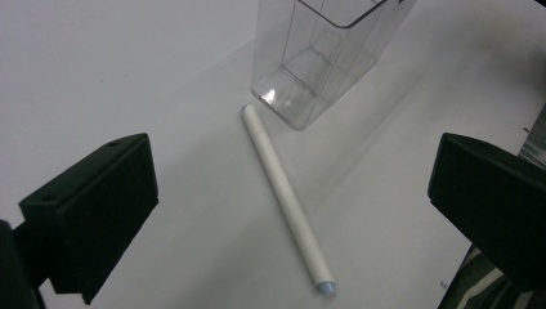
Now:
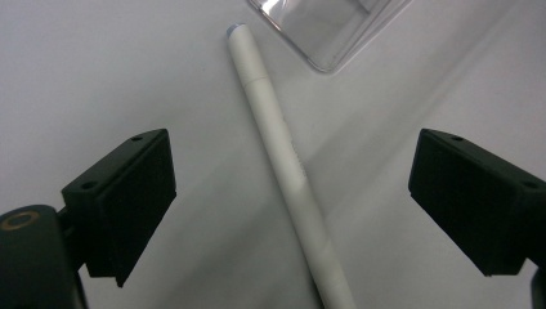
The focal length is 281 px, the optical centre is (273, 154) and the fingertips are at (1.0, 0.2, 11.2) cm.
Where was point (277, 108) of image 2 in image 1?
[272, 147]
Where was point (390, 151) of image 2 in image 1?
[343, 172]
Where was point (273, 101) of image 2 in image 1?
[269, 143]
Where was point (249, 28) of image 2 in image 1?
[254, 106]
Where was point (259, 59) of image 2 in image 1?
[261, 122]
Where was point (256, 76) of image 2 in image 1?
[259, 130]
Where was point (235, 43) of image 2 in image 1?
[246, 113]
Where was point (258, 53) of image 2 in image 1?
[260, 119]
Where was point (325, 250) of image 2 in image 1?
[305, 227]
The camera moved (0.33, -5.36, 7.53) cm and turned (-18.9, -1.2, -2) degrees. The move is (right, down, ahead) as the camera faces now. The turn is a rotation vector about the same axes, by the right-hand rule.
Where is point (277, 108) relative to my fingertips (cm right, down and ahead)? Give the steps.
In image 1: (272, 147)
Lens distortion: small
Without the rotation = (272, 147) rotated by (18.9, 1.2, 2) degrees = (280, 50)
Parallax in y = 50 - 108 = -58 px
Pixels from centre = 50 - 154 = -104 px
Depth = (focal length × move down - pixels from centre × move ahead) / parallax = (281 × (-5.36) - (-104) × 7.53) / (-58) = (-1506.16 - (-783.12)) / (-58) = -723.04 / (-58) = 12.5 cm
Right of the camera = (x - centre x) × depth / focal length = (277 - 273) × 12.5 / 281 = 0.2 cm
Down from the camera = (y - centre y) × depth / focal length = (108 - 154) × 12.5 / 281 = -2.0 cm
Offset = (right, down, depth) - fingertips = (0.2, -2.0, 12.5) - (1.0, 0.2, 11.2) = (-0.8, -2.2, 1.3) cm
Is that point where the fingertips would close? no
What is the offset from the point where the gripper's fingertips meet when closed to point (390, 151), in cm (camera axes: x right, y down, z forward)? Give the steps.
In image 1: (343, 172)
Lens distortion: small
Without the rotation = (343, 172) rotated by (18.9, 1.2, 2) degrees = (353, 80)
Parallax in y = 80 - 151 = -71 px
Pixels from centre = 80 - 154 = -74 px
Depth = (focal length × move down - pixels from centre × move ahead) / parallax = (281 × (-5.36) - (-74) × 7.53) / (-71) = (-1506.16 - (-557.22)) / (-71) = -948.94 / (-71) = 13.4 cm
Right of the camera = (x - centre x) × depth / focal length = (390 - 273) × 13.4 / 281 = 5.6 cm
Down from the camera = (y - centre y) × depth / focal length = (151 - 154) × 13.4 / 281 = -0.1 cm
Offset = (right, down, depth) - fingertips = (5.6, -0.1, 13.4) - (1.0, 0.2, 11.2) = (4.6, -0.3, 2.2) cm
Is that point where the fingertips would close? no
